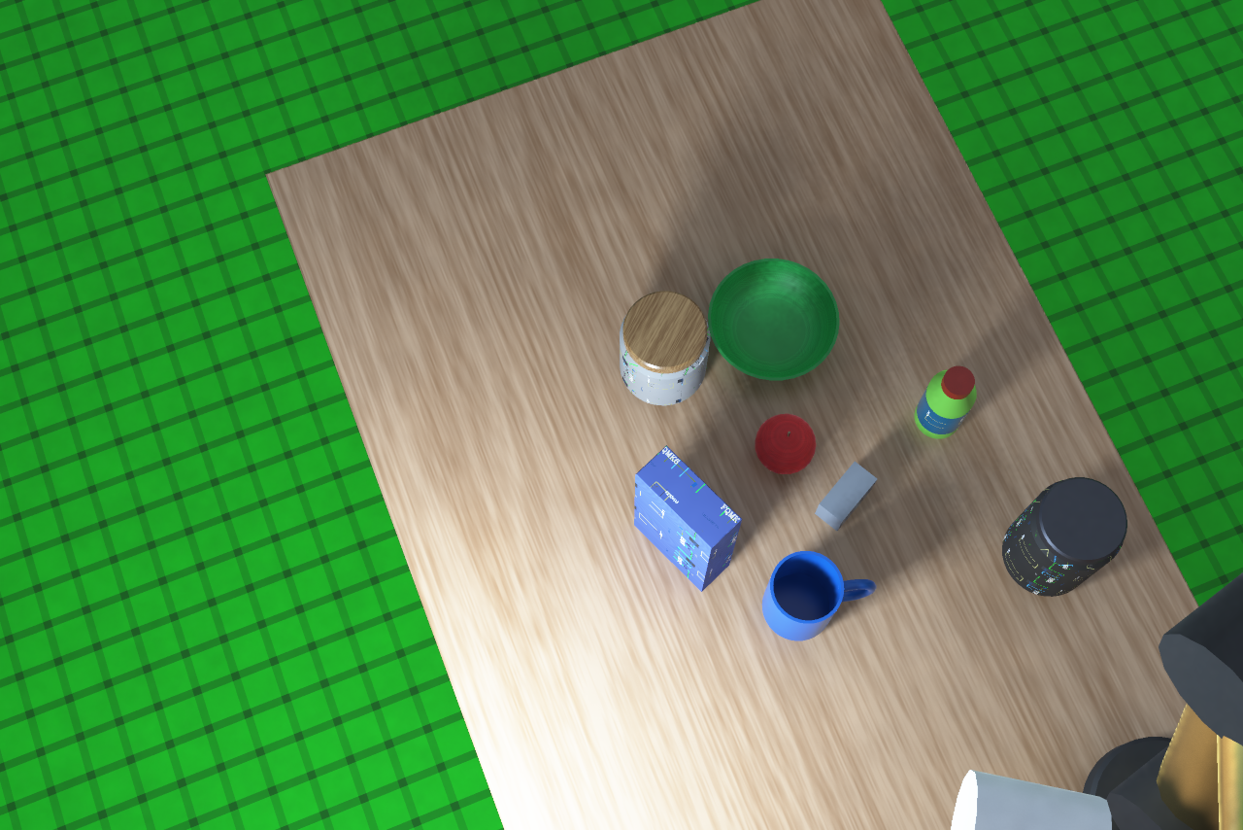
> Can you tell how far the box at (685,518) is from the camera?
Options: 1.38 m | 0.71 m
1.38 m
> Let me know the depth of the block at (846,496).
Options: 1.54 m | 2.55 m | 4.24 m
1.54 m
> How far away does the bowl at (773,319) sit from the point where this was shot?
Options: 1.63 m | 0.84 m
1.63 m
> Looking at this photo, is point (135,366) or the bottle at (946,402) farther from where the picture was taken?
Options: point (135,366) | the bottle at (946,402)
point (135,366)
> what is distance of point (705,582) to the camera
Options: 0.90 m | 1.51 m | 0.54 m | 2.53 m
1.51 m
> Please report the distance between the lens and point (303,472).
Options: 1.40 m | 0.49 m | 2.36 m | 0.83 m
2.36 m
